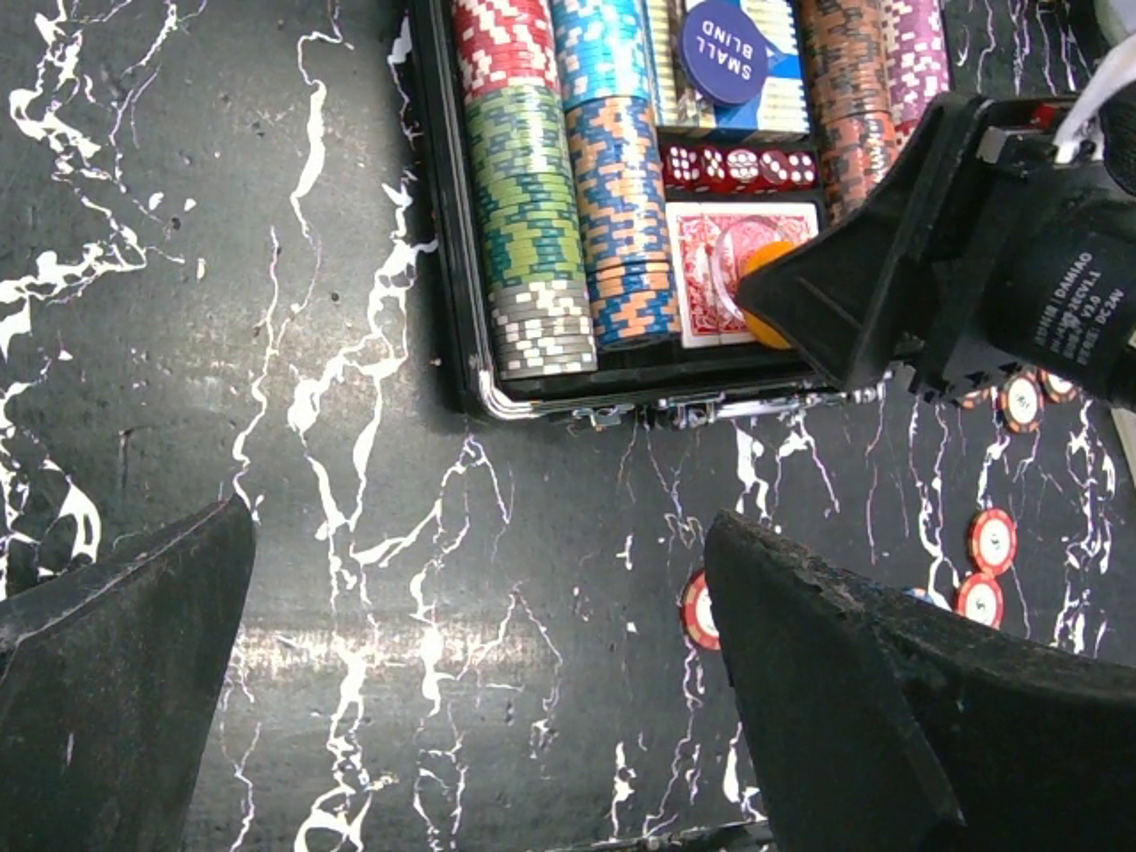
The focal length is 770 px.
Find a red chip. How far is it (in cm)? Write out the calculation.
Location: (993, 528)
Opposite edges: (993, 510), (993, 575)
Span in the image = 575 - 510 = 65 px
Physical span ≈ 3.9 cm
Distance = focal length × physical span / span in the image = 770 × 3.9 / 65 = 46.2 cm
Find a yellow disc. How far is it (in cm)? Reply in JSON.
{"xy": [767, 338], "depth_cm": 34.5}
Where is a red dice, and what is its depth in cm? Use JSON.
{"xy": [684, 164], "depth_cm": 33.9}
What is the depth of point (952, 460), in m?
0.444
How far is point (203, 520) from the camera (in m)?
0.132
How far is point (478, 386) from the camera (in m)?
0.288
